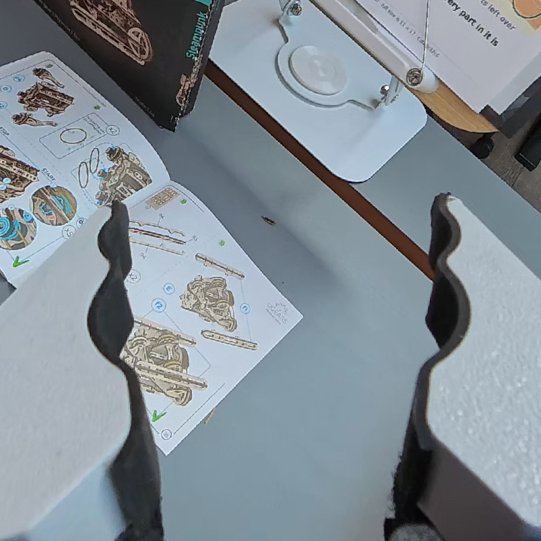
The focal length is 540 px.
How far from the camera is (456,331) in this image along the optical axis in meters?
0.09

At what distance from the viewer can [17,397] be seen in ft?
0.26

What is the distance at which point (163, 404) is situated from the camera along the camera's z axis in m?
0.36

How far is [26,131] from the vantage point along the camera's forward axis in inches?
15.60

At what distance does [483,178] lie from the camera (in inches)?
22.11
